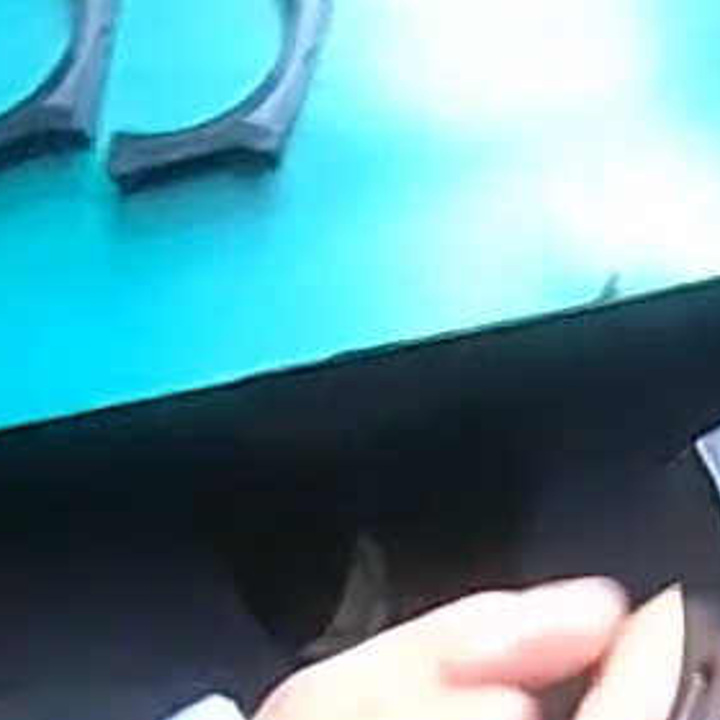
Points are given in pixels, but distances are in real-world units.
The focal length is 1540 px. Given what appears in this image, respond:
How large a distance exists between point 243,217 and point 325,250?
0.076 ft

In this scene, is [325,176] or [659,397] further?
[659,397]

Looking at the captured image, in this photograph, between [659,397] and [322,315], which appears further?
[659,397]

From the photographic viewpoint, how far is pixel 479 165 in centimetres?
40.9

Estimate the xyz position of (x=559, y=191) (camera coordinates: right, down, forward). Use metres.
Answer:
(0.052, -0.044, 0.405)

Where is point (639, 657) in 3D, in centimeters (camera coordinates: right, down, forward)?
(3.8, 4.1, 21.1)

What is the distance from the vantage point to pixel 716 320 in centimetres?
55.0

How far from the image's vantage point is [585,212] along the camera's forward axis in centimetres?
40.3

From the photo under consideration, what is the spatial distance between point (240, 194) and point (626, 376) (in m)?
0.215

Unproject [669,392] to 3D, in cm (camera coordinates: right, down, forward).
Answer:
(11.3, 1.2, 56.2)

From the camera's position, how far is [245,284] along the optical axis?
406 millimetres

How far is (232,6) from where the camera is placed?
406 millimetres

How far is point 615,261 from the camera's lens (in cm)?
39.9

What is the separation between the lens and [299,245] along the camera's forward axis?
40.6 centimetres

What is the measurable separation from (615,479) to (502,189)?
0.648 feet

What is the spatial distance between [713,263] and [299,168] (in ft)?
0.362

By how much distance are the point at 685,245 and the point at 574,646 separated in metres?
0.205

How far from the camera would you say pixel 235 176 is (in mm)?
402

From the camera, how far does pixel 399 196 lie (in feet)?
1.340

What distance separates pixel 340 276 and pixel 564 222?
6.0 centimetres
